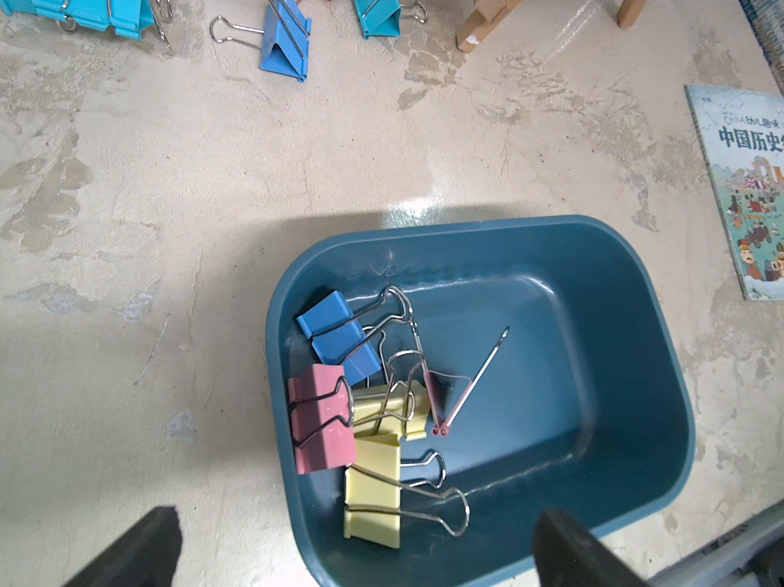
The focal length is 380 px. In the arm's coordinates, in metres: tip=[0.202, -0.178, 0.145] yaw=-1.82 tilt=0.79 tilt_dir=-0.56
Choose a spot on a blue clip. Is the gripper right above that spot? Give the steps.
Blue clip: at (339, 335)
Spot straight below the gripper: (303, 476)
Error right in the picture ≈ 0.018 m
Error up in the picture ≈ 0.070 m
Picture right, in the arm's axes = (cos(yaw), sin(yaw)) = (cos(-1.82), sin(-1.82)) = (-0.247, -0.969)
Picture up, in the arm's axes = (-sin(yaw), cos(yaw)) = (0.969, -0.247)
Move = error right * picture right + error up * picture up = 0.018 * (-0.247, -0.969) + 0.070 * (0.969, -0.247) = (0.063, -0.035) m
New position = tip + move = (0.202, -0.178) + (0.063, -0.035) = (0.265, -0.213) m
Distance to move = sqrt(0.063^2 + (-0.035)^2) = 0.072 m
Lined up (within 0.02 m)? 0.072 >= 0.02, so no
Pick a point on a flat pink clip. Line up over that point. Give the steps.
Flat pink clip: at (322, 419)
Spot straight below the gripper: (303, 476)
Error right in the picture ≈ 0.008 m
Error up in the picture ≈ 0.026 m
Picture right, in the arm's axes = (cos(yaw), sin(yaw)) = (cos(-1.82), sin(-1.82)) = (-0.247, -0.969)
Picture up, in the arm's axes = (-sin(yaw), cos(yaw)) = (0.969, -0.247)
Move = error right * picture right + error up * picture up = 0.008 * (-0.247, -0.969) + 0.026 * (0.969, -0.247) = (0.023, -0.014) m
New position = tip + move = (0.202, -0.178) + (0.023, -0.014) = (0.225, -0.192) m
Distance to move = sqrt(0.023^2 + (-0.014)^2) = 0.027 m
Lined up to begin with (within 0.02 m)? 0.027 >= 0.02, so no
